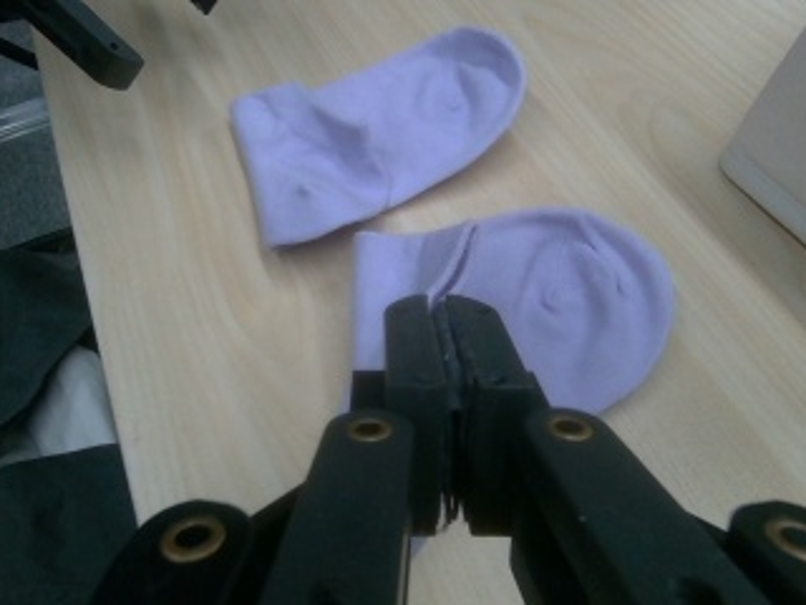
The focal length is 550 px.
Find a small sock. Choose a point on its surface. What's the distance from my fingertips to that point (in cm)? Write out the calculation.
Where the fingertips would meet: pixel (427, 334), depth ~ 11.2 cm
Small sock: pixel (351, 144), depth ~ 22.6 cm
Ahead = object depth - fingertip depth = 22.6 - 11.2 = 11.4 cm
Right of the fingertips ~ -2.2 cm
Down from the fingertips ~ -7.1 cm
Total distance = sqrt(ahead**2 + right**2 + down**2) = sqrt(11.4**2 + (-2.2)**2 + (-7.1)**2) = 13.6 cm
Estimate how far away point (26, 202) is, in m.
1.049
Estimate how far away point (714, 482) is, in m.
0.169
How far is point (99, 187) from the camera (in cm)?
23.9
